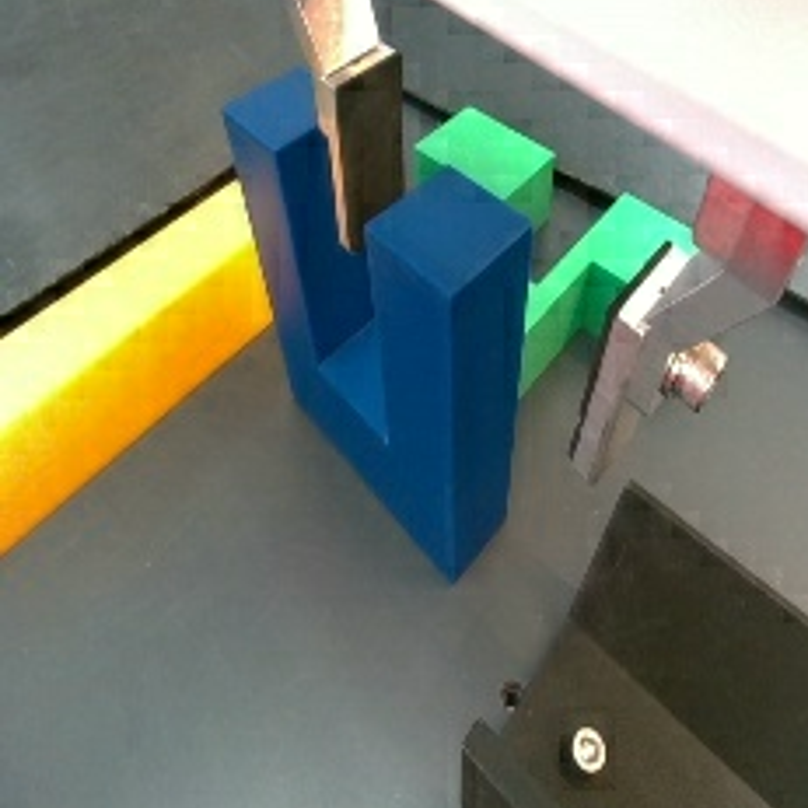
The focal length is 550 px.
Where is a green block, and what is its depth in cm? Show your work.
Position in the image: (501, 162)
Edges: (428, 137), (551, 187)
Apparent size = sqrt((551 - 428)**2 + (187 - 137)**2) = 133 px
Real size ~ 6.8 cm
Depth = focal length * real size / apparent size = 550 * 6.8 / 133 = 28.1 cm
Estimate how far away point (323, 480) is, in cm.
22.2
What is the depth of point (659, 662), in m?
0.17
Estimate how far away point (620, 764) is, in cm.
16.1
